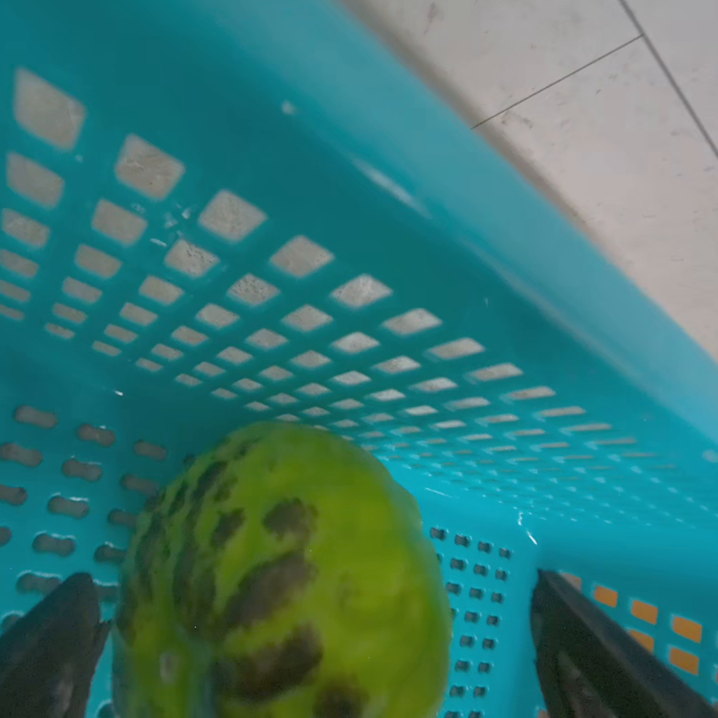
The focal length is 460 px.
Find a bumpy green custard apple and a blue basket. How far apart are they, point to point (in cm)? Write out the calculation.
Bumpy green custard apple: at (284, 615), depth ≈ 7.4 cm
Blue basket: at (85, 211), depth ≈ 6.5 cm
Difference in the image plane ≈ 6.4 cm
Depth difference = 7.4 − 6.5 = 0.9 cm
Distance = √(difference in the image plane² + depth difference²) = √(6.4² + 0.9²) = 6.5 cm
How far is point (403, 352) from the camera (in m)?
0.09
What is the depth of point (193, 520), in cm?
8.8
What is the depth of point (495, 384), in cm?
9.1
